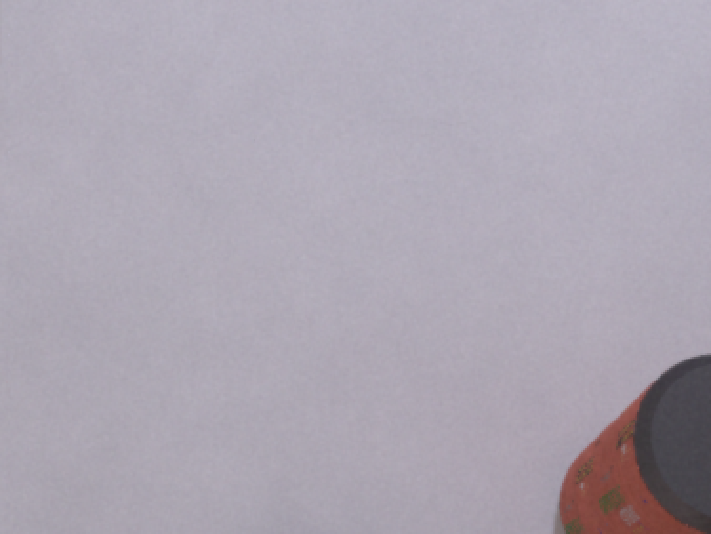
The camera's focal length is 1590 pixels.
The can near column 690, row 468 — depth? In mm, please. No need to be exact. Return JSON.
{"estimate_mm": 451}

Calculate the distance from the spot at pixel column 361, row 378 to the can near column 690, row 468. In mm, please. No need to be exact. Return JSON.
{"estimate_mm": 169}

How far off is the spot at pixel column 689, row 199 from whoever took this picture? In mm, please. No need to be exact. Return JSON.
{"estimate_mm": 618}

What's the camera depth reading for the spot at pixel column 588, row 420? In mm, please. No need to be exact. Return JSON.
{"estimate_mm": 590}

What distance is there between the spot at pixel column 406, row 182 and the spot at pixel column 315, row 166? In mm, please. No need to be exact. Return JSON.
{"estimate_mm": 36}

